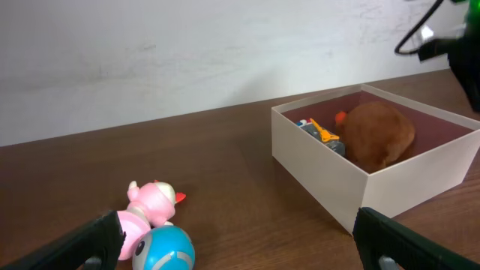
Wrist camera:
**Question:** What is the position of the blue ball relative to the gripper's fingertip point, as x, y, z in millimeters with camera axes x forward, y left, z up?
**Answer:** (125, 69, -72)

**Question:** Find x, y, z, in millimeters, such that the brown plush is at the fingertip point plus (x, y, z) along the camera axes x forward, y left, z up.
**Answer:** (239, -188, 39)

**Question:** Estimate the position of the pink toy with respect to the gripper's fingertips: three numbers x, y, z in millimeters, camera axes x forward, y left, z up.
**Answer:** (208, 107, -46)

